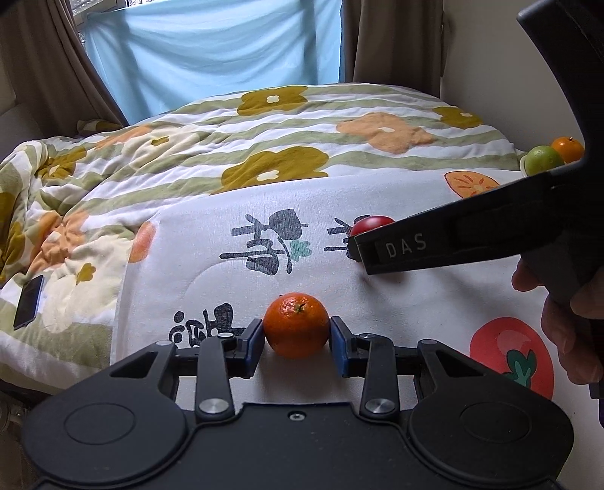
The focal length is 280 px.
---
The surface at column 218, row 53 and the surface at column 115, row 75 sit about 0.550m from each other.
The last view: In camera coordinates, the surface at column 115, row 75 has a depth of 0.962m.
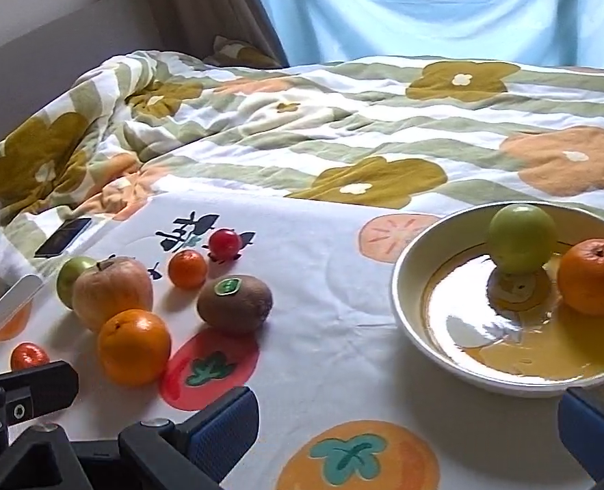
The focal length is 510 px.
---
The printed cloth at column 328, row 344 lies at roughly 0.363m from the camera.
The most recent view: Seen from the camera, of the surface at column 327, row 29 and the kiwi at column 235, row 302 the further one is the surface at column 327, row 29.
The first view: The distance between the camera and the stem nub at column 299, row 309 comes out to 0.136m.
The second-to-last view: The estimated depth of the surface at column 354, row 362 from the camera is 0.099m.
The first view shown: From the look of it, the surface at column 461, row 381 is 0.066m from the camera.
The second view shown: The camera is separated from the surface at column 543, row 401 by 0.275m.
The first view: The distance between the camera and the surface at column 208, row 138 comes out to 0.778m.
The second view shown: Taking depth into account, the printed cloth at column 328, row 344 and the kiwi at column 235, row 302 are 0.077m apart.
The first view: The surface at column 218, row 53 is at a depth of 1.054m.
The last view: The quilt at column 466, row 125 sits 1.003m from the camera.
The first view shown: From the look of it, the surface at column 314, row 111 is 0.838m from the camera.
